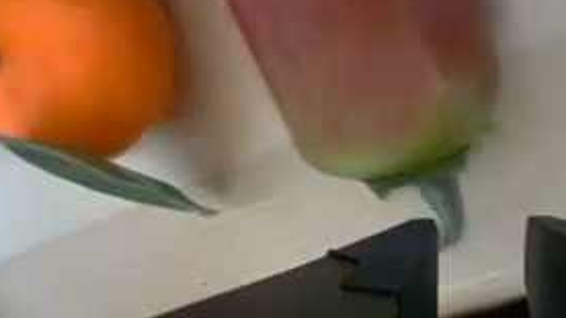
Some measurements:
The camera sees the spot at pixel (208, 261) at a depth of 196 millimeters.
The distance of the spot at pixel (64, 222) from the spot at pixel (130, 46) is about 79 millimeters.
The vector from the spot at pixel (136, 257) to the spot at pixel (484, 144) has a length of 115 millimeters.
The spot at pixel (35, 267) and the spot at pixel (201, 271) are 65 millimeters apart.
